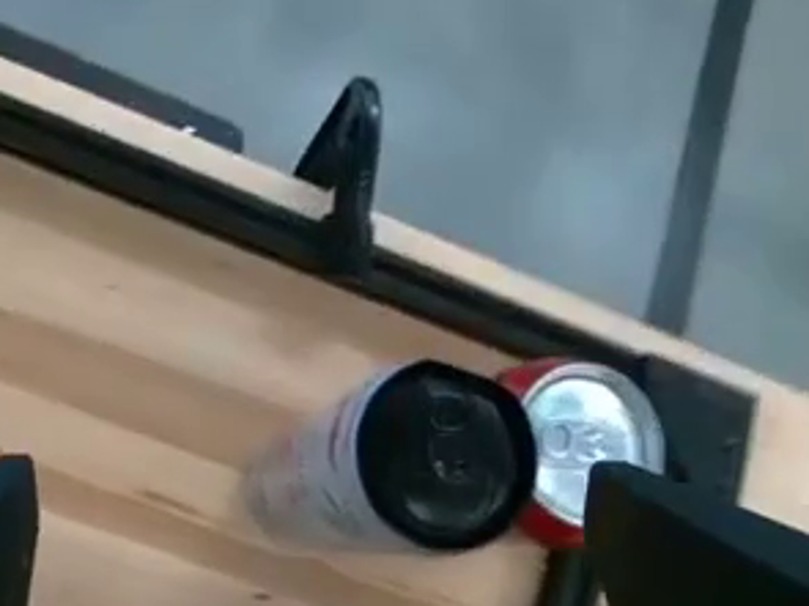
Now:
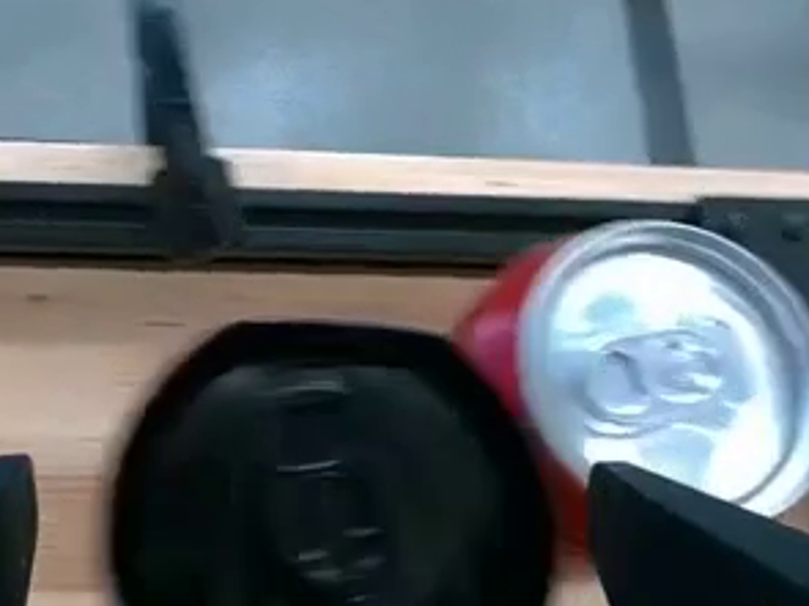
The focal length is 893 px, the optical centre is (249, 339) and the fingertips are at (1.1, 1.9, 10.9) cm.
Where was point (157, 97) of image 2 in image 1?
[350, 166]
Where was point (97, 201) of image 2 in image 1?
[283, 220]
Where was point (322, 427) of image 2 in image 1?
[452, 414]
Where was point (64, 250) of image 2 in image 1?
[252, 242]
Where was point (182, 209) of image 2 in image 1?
[337, 246]
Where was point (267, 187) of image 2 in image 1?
[392, 250]
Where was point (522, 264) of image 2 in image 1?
[535, 364]
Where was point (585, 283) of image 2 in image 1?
[561, 386]
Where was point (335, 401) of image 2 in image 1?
[457, 404]
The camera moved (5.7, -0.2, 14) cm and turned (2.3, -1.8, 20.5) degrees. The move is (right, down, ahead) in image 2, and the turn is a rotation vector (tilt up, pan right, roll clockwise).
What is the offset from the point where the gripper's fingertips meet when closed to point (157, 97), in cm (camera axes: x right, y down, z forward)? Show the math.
Match in image 1: (350, 166)
Lens distortion: small
Without the rotation = (350, 166) rotated by (-2.3, 1.8, -20.5) degrees = (317, 173)
Shift in x = 317 - 157 = 160 px
Pixels from centre = 317 - 249 = 68 px
Depth = (focal length * move right - pixels from centre * move ahead) / shift = (893 * 5.7 - 68 * 14) / 160 = (5090.1 - 952) / 160 = 4138.1 / 160 = 25.9 cm
Right of the camera = (x - centre x) * depth / focal length = (157 - 249) * 25.9 / 893 = -2.7 cm
Down from the camera = (y - centre y) * depth / focal length = (97 - 339) * 25.9 / 893 = -7.0 cm
Offset = (right, down, depth) - fingertips = (-2.7, -7.0, 25.9) - (1.1, 1.9, 10.9) = (-3.8, -8.9, 15.0) cm
If I closed now, would that point be between the fingertips? no
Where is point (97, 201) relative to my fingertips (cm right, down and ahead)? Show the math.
Match in image 1: (283, 220)
Lens distortion: small
Without the rotation = (283, 220) rotated by (-2.3, 1.8, -20.5) degrees = (273, 246)
Shift in x = 273 - 97 = 176 px
Pixels from centre = 273 - 249 = 24 px
Depth = (focal length * move right - pixels from centre * move ahead) / shift = (893 * 5.7 - 24 * 14) / 176 = (5090.1 - 336) / 176 = 4754.1 / 176 = 27.0 cm
Right of the camera = (x - centre x) * depth / focal length = (97 - 249) * 27.0 / 893 = -4.6 cm
Down from the camera = (y - centre y) * depth / focal length = (201 - 339) * 27.0 / 893 = -4.2 cm
Offset = (right, down, depth) - fingertips = (-4.6, -4.2, 27.0) - (1.1, 1.9, 10.9) = (-5.7, -6.1, 16.1) cm
If I closed now, would that point be between the fingertips? no
